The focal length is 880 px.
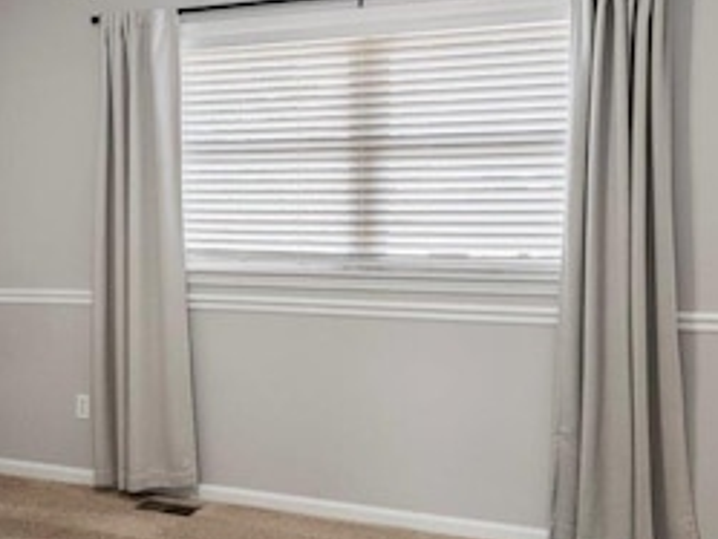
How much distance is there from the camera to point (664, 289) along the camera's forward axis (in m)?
3.14

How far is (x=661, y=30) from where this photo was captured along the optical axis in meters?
3.11

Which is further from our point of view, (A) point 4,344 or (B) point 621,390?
(A) point 4,344

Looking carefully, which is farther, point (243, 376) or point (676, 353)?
point (243, 376)

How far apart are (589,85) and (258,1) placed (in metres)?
1.43

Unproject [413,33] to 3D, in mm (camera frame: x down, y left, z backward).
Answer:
(-952, -214, -3518)

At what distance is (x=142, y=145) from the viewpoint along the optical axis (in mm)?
3827

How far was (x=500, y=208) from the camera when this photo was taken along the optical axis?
345cm

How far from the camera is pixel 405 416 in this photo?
361 centimetres

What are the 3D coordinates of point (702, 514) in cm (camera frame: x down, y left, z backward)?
(86, -121, -324)

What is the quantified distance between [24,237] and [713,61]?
3098 millimetres

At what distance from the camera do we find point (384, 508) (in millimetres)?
3645

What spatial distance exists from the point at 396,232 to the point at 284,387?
83cm

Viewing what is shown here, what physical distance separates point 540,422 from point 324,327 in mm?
945

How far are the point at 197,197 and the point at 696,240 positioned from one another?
2.06 metres

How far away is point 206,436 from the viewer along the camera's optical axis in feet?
12.8

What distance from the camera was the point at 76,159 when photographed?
13.3 feet

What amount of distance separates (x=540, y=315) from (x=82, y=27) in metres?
2.43

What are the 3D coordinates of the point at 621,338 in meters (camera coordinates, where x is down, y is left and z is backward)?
(0.24, -0.92, -3.17)

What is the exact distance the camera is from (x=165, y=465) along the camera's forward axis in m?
3.90

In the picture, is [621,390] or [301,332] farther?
[301,332]
